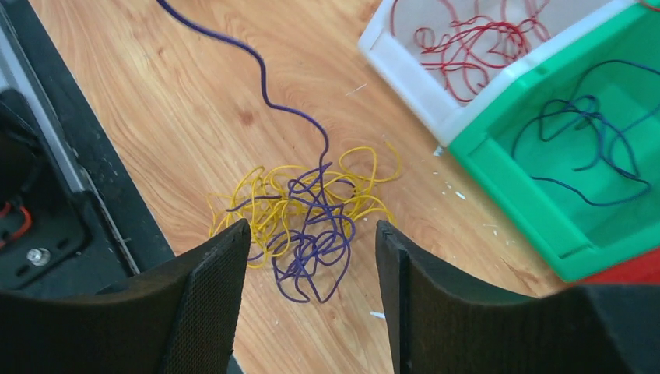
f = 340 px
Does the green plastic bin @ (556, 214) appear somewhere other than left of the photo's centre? yes
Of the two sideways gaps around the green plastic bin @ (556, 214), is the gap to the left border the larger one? yes
